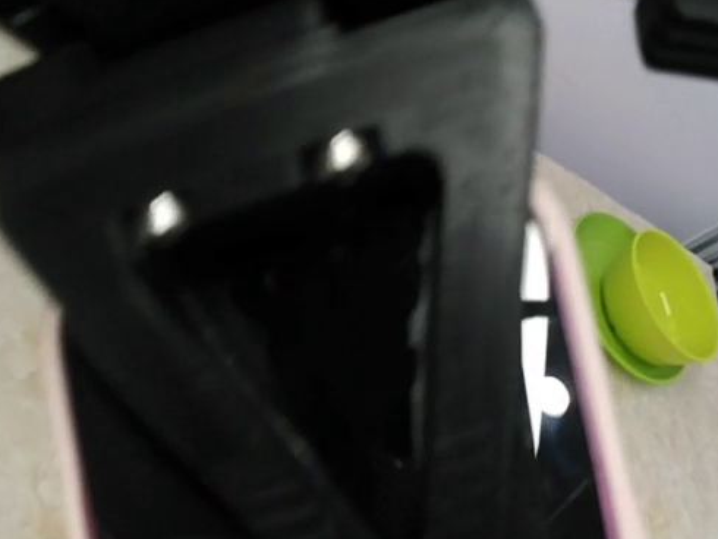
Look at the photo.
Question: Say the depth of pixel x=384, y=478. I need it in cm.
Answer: 9.3cm.

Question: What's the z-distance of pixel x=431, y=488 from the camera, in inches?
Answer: 3.3in or so.

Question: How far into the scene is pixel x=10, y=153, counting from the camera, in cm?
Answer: 7.7cm from the camera.

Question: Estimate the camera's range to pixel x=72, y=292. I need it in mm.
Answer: Roughly 81mm from the viewpoint.

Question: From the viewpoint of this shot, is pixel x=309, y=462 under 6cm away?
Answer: No

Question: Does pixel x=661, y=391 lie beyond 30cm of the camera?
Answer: Yes

